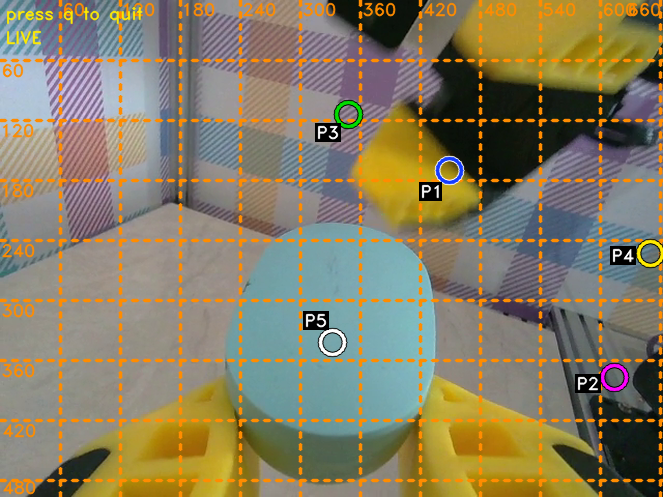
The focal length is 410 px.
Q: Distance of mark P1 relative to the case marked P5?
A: The distance is about 0.127 m.
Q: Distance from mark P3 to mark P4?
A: Around 0.516 m, point to point.
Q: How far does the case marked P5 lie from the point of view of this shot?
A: Roughly 0.072 m.
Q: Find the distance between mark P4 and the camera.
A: That's 0.612 m.
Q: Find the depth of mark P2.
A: Its depth is about 0.544 m.
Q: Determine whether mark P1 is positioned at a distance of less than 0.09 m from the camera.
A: no
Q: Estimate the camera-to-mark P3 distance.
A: I'd estimate 0.686 m.
